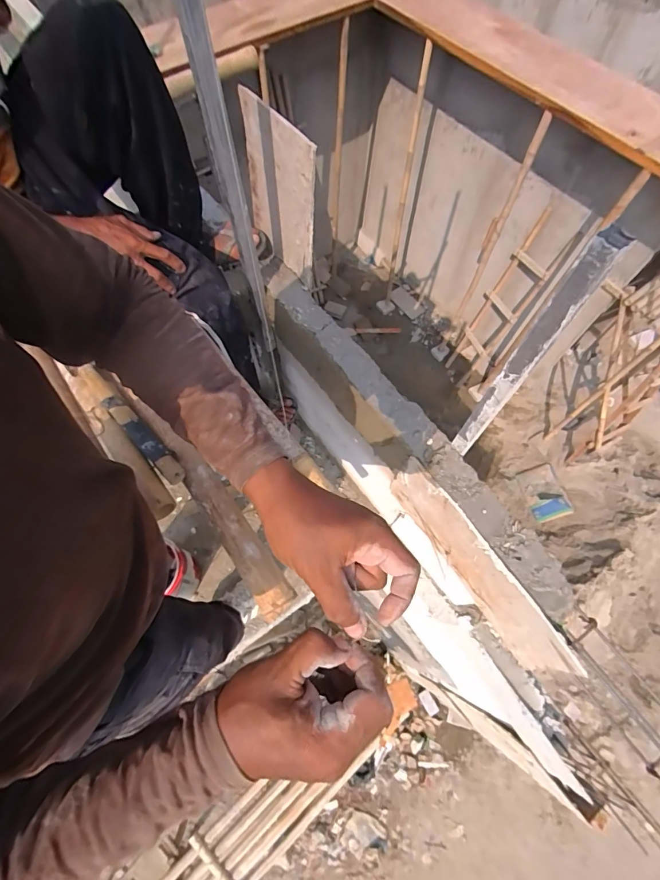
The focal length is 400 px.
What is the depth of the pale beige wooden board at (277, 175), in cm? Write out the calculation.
Opposite edges: (238, 85), (310, 289)
Actual size ≈ 48.6 cm
Apparent size = √((310 − 238)² + (289 − 85)²) = 216 px
Depth = focal length × actual size / apparent size = 400 × 48.6 / 216 = 90.0 cm
